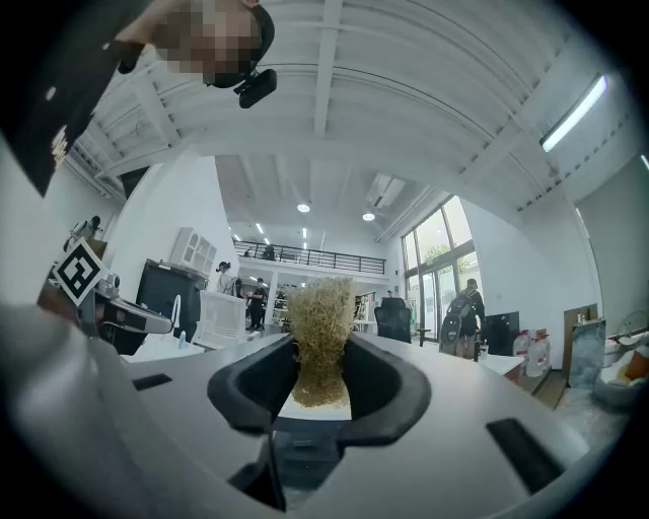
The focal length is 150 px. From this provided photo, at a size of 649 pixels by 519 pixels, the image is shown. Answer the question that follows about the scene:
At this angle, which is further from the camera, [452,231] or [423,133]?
[452,231]

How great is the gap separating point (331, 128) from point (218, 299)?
75.65 inches

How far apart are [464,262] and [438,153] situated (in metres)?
3.379

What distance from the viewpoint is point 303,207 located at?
6062 mm

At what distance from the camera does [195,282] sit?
1.198 meters

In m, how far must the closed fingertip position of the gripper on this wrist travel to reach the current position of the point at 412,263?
6.621

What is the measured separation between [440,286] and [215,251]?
635.3cm

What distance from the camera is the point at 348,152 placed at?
4.455 ft

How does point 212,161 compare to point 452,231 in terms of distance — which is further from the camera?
point 452,231

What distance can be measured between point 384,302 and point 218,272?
372.5 cm

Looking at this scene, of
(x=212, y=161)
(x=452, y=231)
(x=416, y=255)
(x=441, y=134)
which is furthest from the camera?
(x=416, y=255)

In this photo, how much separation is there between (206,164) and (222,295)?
9.343 ft

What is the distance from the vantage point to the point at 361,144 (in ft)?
4.370

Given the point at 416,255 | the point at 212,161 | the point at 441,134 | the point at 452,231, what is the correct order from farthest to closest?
the point at 416,255 → the point at 452,231 → the point at 212,161 → the point at 441,134

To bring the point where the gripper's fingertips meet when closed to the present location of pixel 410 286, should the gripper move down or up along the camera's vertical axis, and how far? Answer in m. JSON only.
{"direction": "down", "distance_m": 1.122}

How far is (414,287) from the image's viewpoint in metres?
5.295

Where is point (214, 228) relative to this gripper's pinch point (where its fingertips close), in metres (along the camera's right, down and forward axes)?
(-2.523, -0.709, 2.980)

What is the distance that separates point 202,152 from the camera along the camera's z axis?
1.315 metres

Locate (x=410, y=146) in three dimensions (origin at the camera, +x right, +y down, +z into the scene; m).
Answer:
(0.962, -1.228, 1.349)

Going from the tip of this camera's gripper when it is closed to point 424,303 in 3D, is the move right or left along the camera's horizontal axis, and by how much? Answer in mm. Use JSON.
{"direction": "right", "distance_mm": 3495}

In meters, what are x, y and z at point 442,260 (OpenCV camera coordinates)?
(3.715, 0.100, 4.076)

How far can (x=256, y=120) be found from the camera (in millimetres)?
1220

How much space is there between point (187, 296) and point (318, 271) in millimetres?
5707

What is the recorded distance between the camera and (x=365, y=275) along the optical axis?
6767 mm

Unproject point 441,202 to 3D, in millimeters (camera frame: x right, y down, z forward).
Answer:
(3977, -1843, 4250)

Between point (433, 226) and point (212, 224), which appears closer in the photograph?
point (212, 224)

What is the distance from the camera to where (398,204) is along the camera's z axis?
566.6cm
